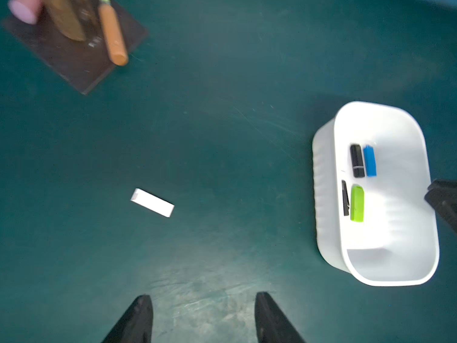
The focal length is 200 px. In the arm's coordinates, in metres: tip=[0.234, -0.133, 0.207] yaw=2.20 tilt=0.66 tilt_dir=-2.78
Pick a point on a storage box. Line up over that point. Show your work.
Storage box: pixel (323, 189)
Spot straight below the gripper: (177, 236)
Error right in the image ≈ 0.216 m
Error up in the image ≈ 0.063 m
Image right, in the arm's axes = (cos(yaw), sin(yaw)) = (cos(2.20), sin(2.20)) = (-0.589, 0.808)
Image up, in the arm's axes = (-sin(yaw), cos(yaw)) = (-0.808, -0.589)
Move = error right × image right + error up × image up = 0.216 × (-0.589, 0.808) + 0.063 × (-0.808, -0.589) = (-0.178, 0.137) m
New position = tip + move = (0.234, -0.133) + (-0.178, 0.137) = (0.056, 0.004) m
Distance to move = √((-0.178)² + 0.137²) = 0.225 m
Already lined up (within 0.02 m)? 0.225 ≥ 0.02, so no
